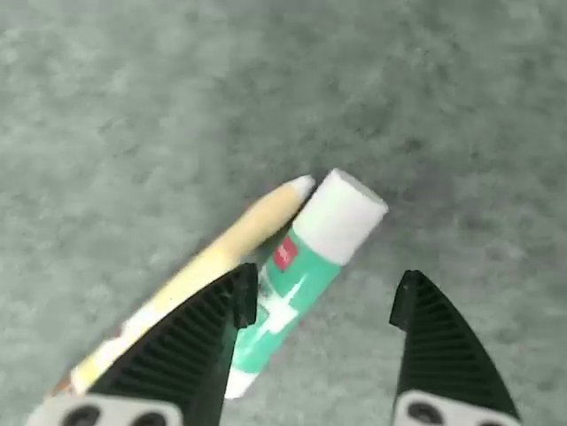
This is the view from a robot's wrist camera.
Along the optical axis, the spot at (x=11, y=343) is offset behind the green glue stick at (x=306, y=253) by 47 millimetres.
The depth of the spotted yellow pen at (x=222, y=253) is 140 millimetres.
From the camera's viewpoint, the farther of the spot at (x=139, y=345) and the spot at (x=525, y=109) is the spot at (x=525, y=109).
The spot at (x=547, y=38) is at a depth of 111 millimetres.
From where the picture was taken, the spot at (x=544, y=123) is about 116 millimetres away.
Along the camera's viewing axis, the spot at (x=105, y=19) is 134 millimetres out.
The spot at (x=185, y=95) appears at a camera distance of 134 millimetres.
